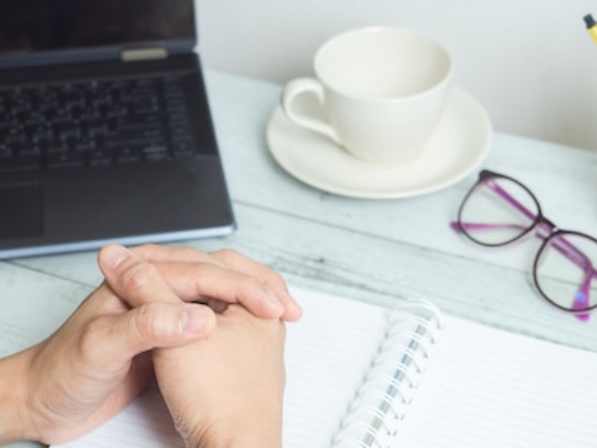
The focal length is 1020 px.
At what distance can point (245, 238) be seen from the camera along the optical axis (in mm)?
890

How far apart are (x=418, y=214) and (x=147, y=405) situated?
32 cm

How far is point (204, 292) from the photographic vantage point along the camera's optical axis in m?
0.70

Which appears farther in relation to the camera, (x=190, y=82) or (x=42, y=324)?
(x=190, y=82)

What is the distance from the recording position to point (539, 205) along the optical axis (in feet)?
2.96

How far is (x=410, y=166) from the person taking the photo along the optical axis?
0.94m

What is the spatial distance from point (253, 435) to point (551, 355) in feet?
0.76

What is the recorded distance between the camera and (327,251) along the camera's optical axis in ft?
2.86

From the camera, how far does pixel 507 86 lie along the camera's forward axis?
40.4 inches

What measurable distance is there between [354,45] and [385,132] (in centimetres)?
11

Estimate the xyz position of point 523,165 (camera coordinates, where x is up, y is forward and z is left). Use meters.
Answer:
(0.06, 0.96, -0.21)

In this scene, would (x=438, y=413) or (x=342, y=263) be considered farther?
(x=342, y=263)

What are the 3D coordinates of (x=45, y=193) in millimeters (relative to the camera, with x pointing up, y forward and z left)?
(27, 887, 221)

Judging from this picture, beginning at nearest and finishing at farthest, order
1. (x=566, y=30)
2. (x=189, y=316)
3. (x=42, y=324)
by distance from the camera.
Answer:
(x=189, y=316), (x=42, y=324), (x=566, y=30)

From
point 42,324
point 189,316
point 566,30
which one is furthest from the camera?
point 566,30

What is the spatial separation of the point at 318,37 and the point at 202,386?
54 cm

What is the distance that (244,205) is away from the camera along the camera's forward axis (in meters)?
0.93

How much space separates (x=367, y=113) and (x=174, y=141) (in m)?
0.18

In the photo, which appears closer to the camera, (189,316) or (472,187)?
(189,316)

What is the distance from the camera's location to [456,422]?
0.68 metres

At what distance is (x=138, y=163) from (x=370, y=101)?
0.22 meters

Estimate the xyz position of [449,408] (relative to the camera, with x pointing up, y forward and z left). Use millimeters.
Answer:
(-125, 691, -102)

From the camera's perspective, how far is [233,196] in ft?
3.08
